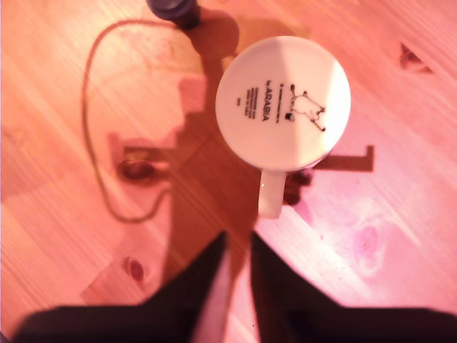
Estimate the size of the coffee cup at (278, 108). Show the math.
Actual size ≈ 7.0 cm
Endpoints: (240, 157), (326, 50)
Size in the image = sqrt((326 - 240)^2 + (157 - 50)^2) = 137 px
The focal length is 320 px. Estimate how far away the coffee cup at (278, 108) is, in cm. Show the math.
Distance from the camera = focal length * actual size / size in the image = 320 * 7.0 / 137 = 16.4 cm
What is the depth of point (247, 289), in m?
0.26
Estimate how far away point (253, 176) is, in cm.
25.6
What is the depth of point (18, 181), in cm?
29.1
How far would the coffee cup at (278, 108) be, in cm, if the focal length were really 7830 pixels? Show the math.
Distance from the camera = focal length * actual size / size in the image = 7830 * 7.0 / 137 = 400.1 cm
